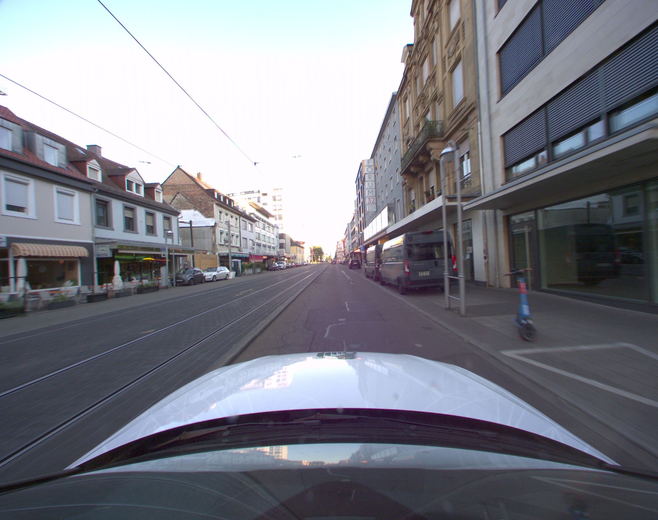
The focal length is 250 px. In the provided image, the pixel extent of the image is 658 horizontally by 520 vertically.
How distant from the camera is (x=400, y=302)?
28.3 feet

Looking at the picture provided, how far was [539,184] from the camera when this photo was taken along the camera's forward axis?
20.9 feet

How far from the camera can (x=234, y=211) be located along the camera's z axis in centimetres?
4072

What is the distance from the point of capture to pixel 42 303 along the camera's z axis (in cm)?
1101

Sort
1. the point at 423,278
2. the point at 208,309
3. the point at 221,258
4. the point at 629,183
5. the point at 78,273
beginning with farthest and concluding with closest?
the point at 221,258 → the point at 78,273 → the point at 423,278 → the point at 208,309 → the point at 629,183

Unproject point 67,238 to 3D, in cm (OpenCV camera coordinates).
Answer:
(-1651, -122, 1529)

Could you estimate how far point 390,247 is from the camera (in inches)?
465

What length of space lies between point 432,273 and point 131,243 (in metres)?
20.6

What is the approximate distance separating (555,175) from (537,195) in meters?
2.07

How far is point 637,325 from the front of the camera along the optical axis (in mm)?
4576

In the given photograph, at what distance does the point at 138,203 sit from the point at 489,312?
25.8 m

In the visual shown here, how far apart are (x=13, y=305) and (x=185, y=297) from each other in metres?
5.77

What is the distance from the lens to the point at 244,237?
45.4m

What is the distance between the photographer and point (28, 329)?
6.89m

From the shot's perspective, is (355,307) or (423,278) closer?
(355,307)

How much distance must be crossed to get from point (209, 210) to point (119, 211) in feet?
52.1

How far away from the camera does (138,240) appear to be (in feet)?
68.4

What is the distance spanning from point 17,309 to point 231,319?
32.3ft

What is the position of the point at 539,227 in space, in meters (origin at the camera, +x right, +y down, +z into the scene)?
(6.85, -1.00, 8.17)

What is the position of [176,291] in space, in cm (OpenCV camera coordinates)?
(-1027, 211, 1604)

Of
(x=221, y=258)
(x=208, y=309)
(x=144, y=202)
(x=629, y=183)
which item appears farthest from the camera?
(x=221, y=258)

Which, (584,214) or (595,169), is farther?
(584,214)
